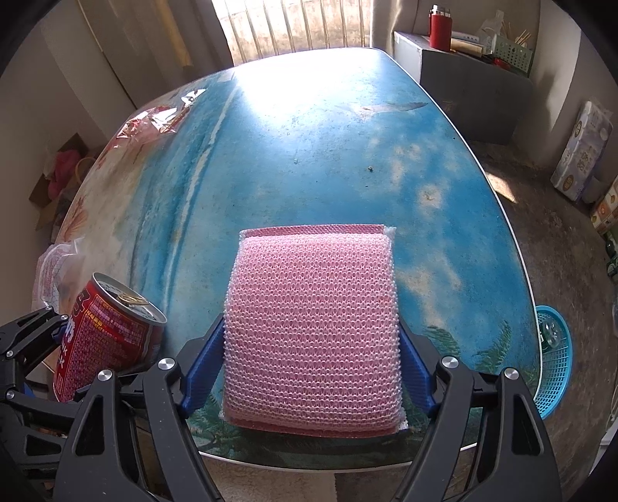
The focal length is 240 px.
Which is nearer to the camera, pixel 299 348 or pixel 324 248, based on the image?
pixel 299 348

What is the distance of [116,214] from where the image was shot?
0.205 m

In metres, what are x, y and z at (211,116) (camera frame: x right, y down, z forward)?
(-0.125, -0.182, 0.255)

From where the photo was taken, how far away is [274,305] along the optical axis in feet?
0.344

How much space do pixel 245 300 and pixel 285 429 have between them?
0.064 m

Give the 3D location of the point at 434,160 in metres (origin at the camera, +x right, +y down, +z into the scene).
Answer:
(0.107, -0.080, 0.166)

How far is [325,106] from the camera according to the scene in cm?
22.0

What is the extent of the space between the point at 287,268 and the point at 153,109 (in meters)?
0.387

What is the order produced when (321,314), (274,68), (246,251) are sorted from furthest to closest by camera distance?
(274,68) → (246,251) → (321,314)

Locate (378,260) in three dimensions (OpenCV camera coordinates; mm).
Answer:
(35, 3, 110)

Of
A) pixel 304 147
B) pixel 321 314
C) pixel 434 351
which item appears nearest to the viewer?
pixel 434 351

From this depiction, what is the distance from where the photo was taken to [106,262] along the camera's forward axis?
0.177 meters

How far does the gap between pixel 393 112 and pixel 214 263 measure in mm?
221

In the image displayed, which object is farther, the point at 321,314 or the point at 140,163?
the point at 140,163

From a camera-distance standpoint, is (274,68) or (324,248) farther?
(274,68)

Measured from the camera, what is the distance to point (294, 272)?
0.368 feet

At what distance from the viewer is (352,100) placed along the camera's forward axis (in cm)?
22.0

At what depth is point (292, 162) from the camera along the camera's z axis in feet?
0.606

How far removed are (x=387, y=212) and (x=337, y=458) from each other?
15.4 centimetres

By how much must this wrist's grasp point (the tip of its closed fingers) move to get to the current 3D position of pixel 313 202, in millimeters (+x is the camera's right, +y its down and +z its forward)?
(4, -73, 34)

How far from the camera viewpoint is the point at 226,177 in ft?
0.622

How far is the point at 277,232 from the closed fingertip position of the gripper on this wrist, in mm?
53

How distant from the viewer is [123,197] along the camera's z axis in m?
0.217

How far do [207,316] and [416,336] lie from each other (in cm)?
12.0

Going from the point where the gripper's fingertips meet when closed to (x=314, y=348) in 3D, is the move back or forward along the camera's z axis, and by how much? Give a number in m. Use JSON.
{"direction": "back", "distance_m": 0.035}

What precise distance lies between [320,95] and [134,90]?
1.236 meters

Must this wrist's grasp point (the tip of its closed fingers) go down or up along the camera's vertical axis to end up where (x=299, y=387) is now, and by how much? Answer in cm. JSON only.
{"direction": "down", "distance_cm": 1.8}
